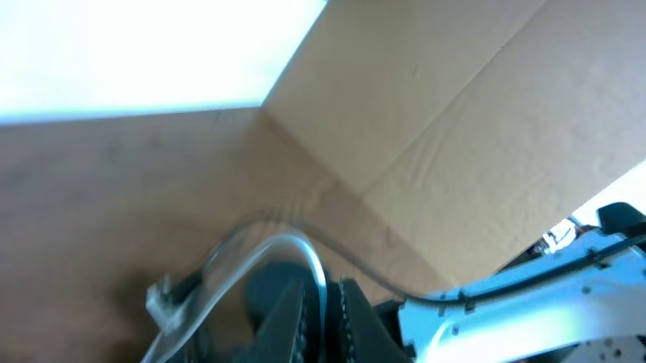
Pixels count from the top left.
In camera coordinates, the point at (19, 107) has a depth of 426 mm.
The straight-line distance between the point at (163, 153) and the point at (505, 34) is 776 mm.
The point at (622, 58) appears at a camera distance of 689 mm.
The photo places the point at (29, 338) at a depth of 292 mm.
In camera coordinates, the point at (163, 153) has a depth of 582 mm.
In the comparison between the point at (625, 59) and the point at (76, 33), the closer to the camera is the point at (76, 33).
